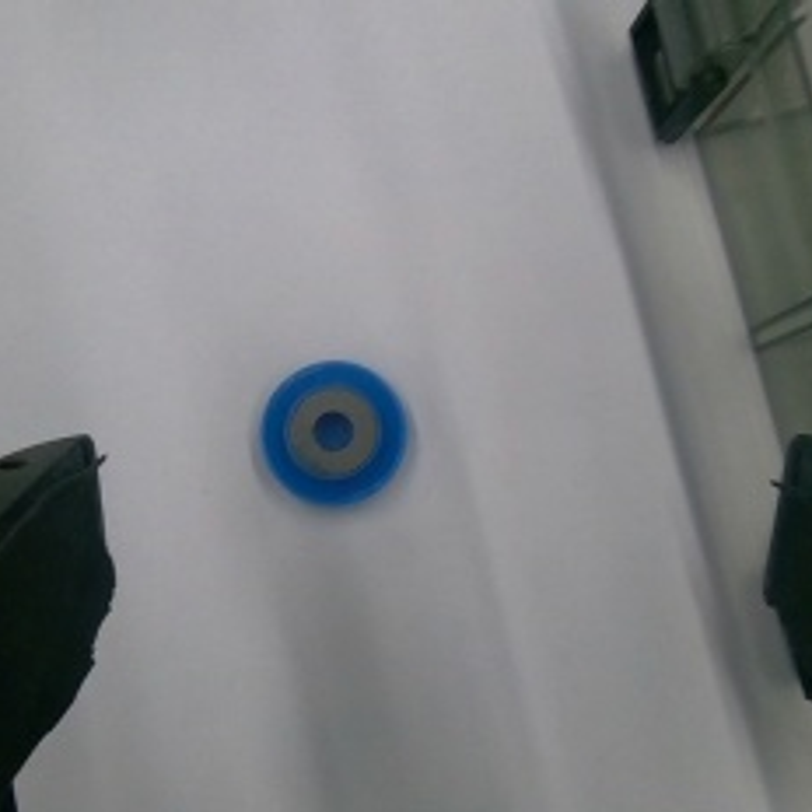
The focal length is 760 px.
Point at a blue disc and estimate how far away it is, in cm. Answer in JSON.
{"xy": [334, 428], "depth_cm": 15.3}
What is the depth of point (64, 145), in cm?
16.7
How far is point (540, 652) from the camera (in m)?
0.155
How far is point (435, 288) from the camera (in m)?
0.164
